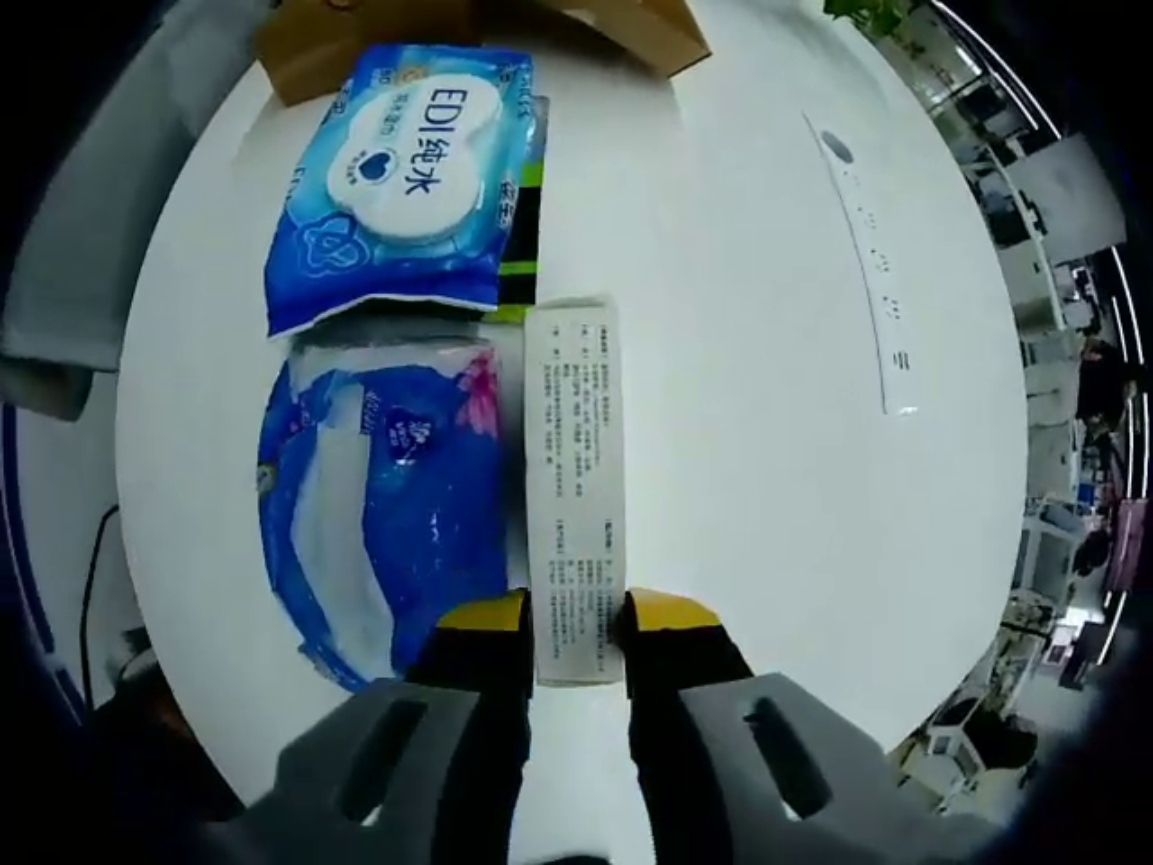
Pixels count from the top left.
Where along the depth axis is the long white carton seen at (577, 487), counting from the camera?
A) 0.15 m
B) 0.10 m
B)

How much is the width of the long white carton seen at (577, 487)? No need to be exact.
0.03 m

